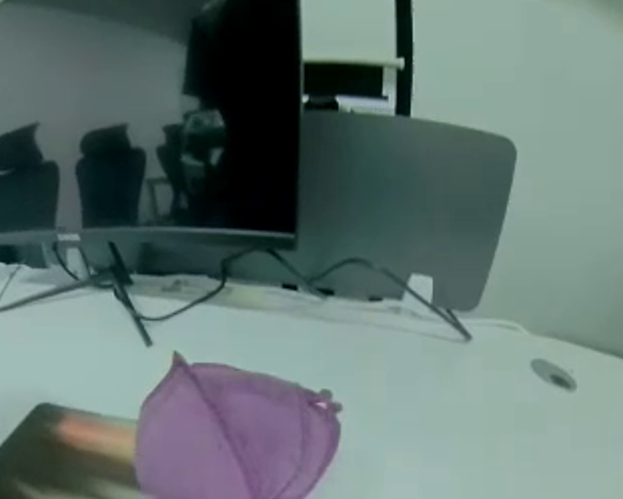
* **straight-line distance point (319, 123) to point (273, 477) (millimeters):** 389
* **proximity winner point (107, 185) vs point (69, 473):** point (69, 473)
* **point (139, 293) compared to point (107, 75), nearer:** point (107, 75)
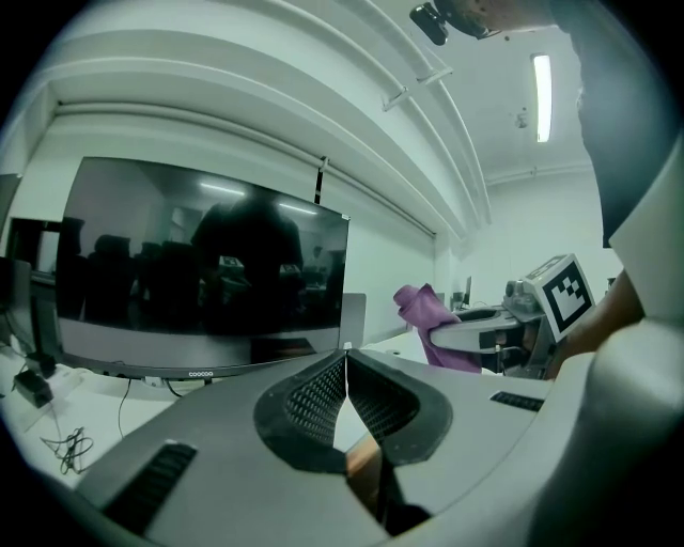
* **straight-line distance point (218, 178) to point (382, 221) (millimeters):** 1149
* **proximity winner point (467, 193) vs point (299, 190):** point (299, 190)
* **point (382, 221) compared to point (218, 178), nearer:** point (218, 178)
